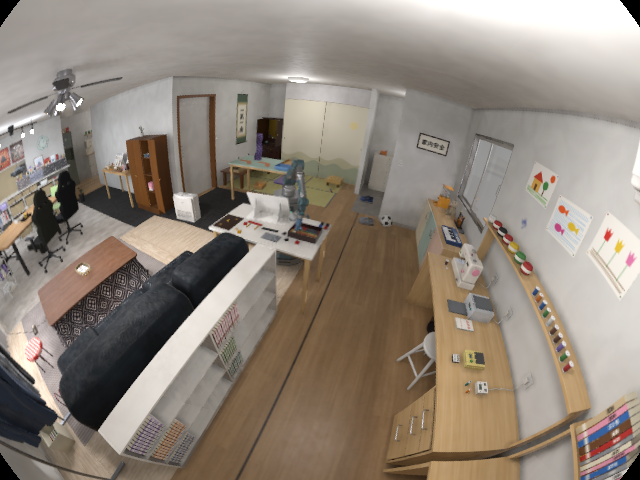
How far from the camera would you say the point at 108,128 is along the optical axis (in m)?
3.481

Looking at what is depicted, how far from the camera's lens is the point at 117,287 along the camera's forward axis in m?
1.794

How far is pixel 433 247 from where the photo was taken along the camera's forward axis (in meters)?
2.570

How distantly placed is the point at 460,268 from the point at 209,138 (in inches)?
190.84

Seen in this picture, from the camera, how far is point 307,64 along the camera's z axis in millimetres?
2299

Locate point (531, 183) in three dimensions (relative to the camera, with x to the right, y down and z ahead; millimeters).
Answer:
(1720, -459, 1286)

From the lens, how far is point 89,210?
3.340 m

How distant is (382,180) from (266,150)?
10.419 ft

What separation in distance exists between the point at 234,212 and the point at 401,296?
2.116 metres

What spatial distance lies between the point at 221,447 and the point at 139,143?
13.877ft

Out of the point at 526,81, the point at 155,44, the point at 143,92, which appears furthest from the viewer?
the point at 143,92

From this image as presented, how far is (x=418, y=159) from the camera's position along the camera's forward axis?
3405 mm

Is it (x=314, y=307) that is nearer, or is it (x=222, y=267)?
(x=222, y=267)

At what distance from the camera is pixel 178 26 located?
29.87 inches

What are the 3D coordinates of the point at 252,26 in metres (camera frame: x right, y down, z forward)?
(-0.425, -1.346, 0.974)

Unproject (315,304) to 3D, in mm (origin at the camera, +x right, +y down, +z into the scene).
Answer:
(-47, 678, 2372)

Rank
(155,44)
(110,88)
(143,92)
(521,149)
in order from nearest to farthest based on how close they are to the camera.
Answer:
(155,44)
(521,149)
(110,88)
(143,92)

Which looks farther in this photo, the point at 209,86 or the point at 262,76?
the point at 262,76

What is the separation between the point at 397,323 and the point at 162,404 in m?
2.196

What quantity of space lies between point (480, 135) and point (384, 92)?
263.1 centimetres

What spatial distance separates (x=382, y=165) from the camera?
5.224m

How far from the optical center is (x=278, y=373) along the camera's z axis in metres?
1.669

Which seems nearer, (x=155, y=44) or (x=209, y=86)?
(x=155, y=44)
